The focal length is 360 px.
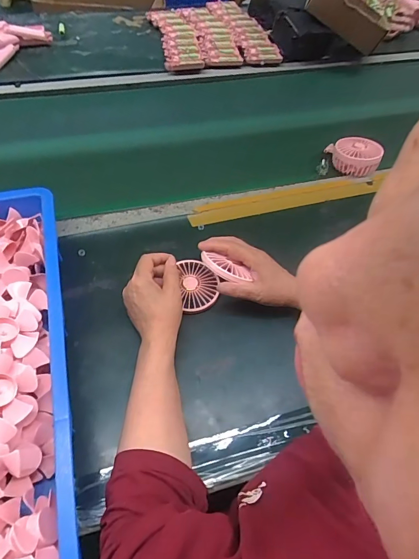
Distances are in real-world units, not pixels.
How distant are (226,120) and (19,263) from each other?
1.809 feet

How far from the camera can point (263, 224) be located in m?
0.628

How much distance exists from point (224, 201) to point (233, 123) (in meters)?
0.244

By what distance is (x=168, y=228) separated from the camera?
0.598m

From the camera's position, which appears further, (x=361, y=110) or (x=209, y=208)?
(x=361, y=110)

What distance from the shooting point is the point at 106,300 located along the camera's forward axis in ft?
1.745

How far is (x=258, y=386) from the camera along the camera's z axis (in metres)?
0.481

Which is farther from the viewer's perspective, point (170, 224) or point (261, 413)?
point (170, 224)

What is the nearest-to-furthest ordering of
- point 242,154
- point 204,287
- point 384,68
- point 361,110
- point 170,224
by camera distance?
point 204,287 → point 170,224 → point 242,154 → point 361,110 → point 384,68

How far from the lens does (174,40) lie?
3.142 ft

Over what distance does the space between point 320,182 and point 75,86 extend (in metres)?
0.588

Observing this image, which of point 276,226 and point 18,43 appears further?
point 18,43

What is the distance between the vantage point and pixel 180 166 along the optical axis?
73.3 centimetres

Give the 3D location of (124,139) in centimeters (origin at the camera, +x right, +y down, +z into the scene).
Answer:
(-16.6, -27.3, 71.1)

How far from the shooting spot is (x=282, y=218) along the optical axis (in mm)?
635

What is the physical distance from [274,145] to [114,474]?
0.656 m

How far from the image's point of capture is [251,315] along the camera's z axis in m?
0.532

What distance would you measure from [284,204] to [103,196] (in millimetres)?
356

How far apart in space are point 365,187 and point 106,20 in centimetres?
90.1

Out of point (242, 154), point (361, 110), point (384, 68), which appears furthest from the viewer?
point (384, 68)

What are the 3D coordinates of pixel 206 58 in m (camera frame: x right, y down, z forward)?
(-0.006, -0.540, 0.888)

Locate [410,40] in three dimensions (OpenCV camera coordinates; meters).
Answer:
(0.578, -0.689, 1.048)

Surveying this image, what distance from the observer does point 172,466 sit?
14.41 inches
